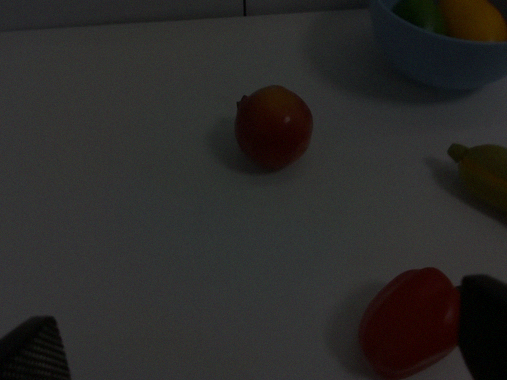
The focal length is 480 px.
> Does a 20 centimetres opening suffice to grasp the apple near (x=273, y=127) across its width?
yep
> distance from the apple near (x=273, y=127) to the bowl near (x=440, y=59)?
Estimated: 17.5 centimetres.
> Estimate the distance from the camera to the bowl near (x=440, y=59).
Roughly 45.8 centimetres.
